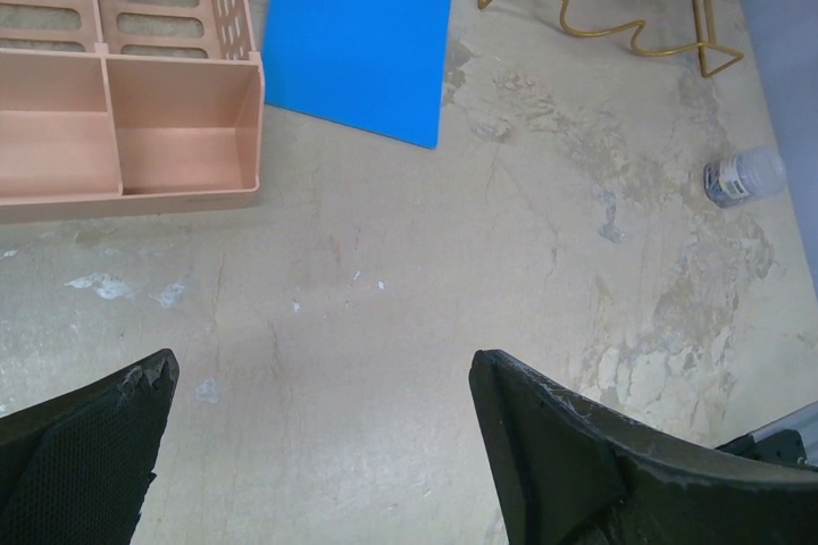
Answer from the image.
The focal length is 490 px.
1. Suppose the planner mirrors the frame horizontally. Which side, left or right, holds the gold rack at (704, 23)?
Left.
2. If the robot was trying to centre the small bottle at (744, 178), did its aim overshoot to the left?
Yes.
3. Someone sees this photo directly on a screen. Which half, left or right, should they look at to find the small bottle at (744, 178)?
Right.
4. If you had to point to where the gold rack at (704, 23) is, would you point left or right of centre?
Right.
